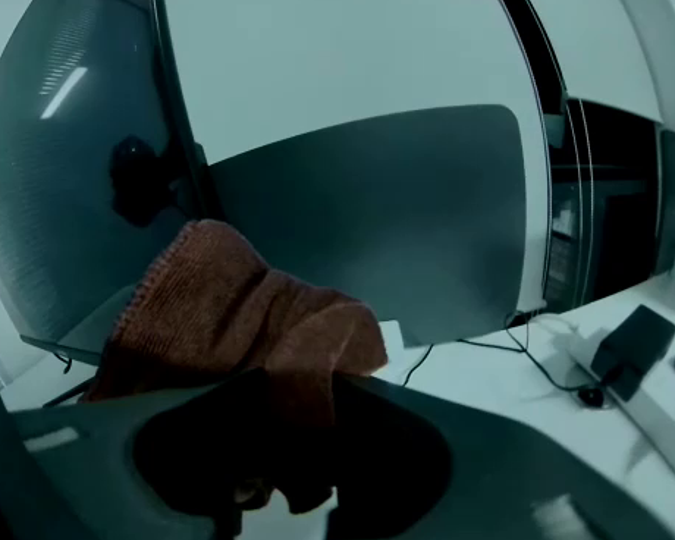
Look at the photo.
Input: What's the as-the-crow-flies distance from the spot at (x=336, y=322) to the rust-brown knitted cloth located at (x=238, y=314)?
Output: Approximately 4.1 cm
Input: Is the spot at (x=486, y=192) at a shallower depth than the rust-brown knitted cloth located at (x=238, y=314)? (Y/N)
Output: N
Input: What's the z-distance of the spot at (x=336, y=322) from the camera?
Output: Approximately 9.0 cm
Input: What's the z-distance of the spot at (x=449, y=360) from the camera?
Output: Approximately 22.6 cm
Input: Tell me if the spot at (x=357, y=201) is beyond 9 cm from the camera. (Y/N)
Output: Y
